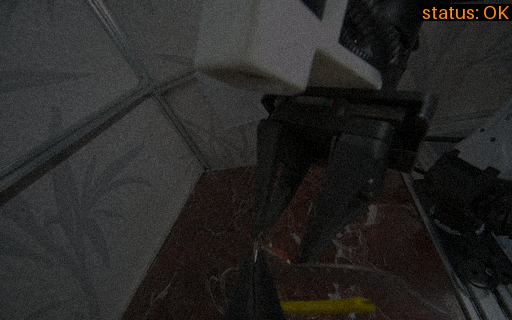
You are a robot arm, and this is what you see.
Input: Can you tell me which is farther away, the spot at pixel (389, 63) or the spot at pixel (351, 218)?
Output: The spot at pixel (351, 218)
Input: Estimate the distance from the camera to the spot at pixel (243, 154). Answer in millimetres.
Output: 808 mm
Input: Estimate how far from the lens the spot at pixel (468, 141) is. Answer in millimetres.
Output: 268 mm
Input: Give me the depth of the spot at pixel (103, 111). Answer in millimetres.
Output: 498 mm
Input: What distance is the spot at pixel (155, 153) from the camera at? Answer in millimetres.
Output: 663 mm
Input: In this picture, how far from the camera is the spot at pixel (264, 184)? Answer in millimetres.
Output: 120 mm
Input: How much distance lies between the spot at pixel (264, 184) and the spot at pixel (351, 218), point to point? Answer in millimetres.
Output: 61 mm
